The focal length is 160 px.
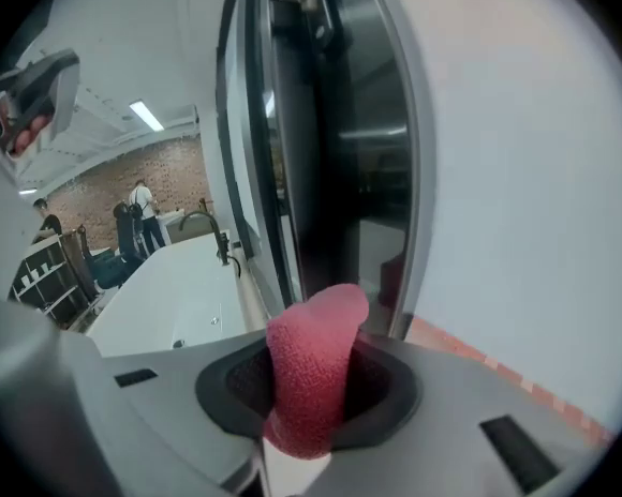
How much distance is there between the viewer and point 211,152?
183.8cm

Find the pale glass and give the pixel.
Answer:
(522, 190)

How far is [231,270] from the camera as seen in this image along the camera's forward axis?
27.38 inches

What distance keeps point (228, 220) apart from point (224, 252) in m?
1.784

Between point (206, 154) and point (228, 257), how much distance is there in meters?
1.977

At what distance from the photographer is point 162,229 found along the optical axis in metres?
2.402

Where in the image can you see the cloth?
(314, 361)

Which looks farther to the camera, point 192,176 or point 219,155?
point 192,176

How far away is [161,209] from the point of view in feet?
8.252

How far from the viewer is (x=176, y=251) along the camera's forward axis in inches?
44.79

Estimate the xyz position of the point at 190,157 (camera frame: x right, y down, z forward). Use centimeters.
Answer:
(-239.0, -179.4, 250.3)

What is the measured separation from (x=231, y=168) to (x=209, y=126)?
1185 mm

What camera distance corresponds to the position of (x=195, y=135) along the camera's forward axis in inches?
94.51

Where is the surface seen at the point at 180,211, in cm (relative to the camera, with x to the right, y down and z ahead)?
(-259.7, -73.3, 266.3)

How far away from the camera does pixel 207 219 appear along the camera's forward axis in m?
1.407

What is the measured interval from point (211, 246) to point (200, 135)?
296.3cm

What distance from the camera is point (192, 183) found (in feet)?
8.809
